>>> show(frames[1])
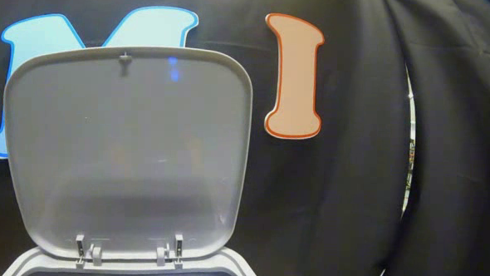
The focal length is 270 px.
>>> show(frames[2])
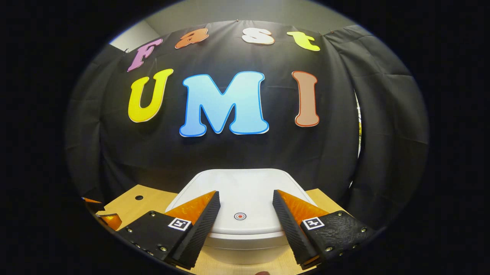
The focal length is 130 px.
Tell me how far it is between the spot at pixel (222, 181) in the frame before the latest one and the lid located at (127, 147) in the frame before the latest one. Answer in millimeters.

79 millimeters

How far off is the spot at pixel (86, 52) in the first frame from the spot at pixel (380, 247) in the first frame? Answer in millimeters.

778 millimeters

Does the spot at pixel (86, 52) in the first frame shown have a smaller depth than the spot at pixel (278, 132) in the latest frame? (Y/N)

Y

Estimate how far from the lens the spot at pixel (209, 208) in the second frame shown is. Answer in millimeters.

97 millimeters

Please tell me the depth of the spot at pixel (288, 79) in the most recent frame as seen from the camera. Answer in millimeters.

456 millimeters

